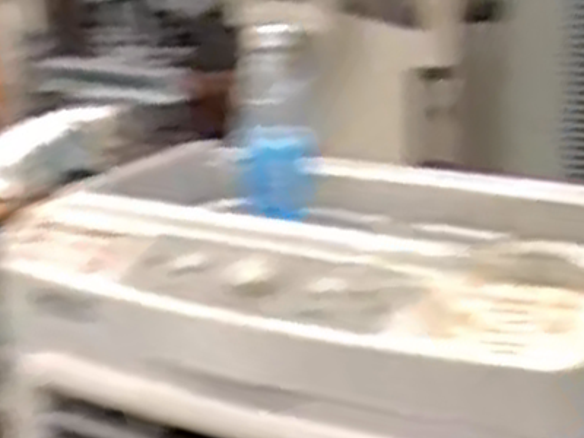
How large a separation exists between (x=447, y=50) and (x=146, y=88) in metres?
0.67

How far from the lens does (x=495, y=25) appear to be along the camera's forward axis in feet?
7.42

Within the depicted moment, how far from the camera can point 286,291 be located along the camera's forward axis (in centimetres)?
93.6

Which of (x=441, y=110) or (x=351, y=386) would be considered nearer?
(x=351, y=386)

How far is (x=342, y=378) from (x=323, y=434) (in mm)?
56

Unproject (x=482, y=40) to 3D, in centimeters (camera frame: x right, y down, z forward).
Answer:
(37.3, -35.1, 232.9)

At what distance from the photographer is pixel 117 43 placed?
2829mm

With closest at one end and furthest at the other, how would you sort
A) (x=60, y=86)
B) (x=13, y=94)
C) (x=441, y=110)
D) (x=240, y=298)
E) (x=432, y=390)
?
(x=432, y=390) < (x=240, y=298) < (x=441, y=110) < (x=60, y=86) < (x=13, y=94)

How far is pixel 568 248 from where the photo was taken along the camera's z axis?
3.629ft

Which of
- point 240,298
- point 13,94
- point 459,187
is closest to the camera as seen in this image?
point 240,298

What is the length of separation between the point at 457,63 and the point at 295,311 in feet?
3.79

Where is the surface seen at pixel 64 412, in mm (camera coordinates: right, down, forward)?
(-211, 180, 1066)

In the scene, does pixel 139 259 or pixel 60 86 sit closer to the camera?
pixel 139 259

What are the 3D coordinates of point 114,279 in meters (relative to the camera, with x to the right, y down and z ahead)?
(-0.157, 0.053, 1.019)

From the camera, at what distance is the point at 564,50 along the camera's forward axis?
2138mm

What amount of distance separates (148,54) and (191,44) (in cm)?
12.1

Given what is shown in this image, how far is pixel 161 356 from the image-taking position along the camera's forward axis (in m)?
0.99

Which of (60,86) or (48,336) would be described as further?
(60,86)

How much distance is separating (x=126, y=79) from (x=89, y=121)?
0.14 meters

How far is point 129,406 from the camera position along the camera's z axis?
3.341ft

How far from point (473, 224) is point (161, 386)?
38.1cm

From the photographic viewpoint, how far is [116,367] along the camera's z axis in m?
1.01

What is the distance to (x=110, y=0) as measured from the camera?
2.73 metres
